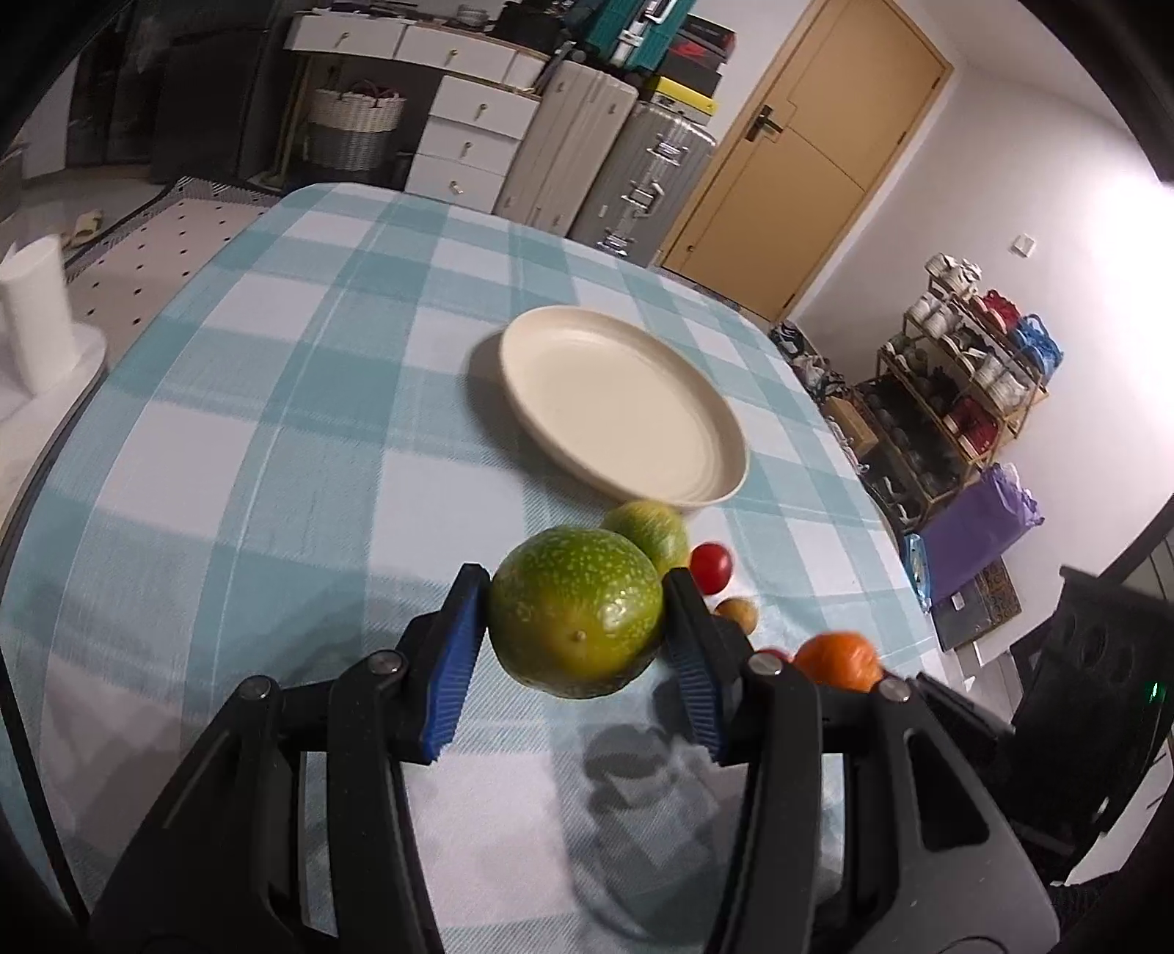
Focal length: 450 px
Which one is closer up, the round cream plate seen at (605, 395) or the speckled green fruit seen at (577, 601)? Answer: The speckled green fruit, it seems.
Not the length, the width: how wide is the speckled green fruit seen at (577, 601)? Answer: Approximately 4.3 cm.
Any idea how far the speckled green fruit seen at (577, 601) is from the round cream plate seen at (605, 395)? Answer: Roughly 24.4 cm.
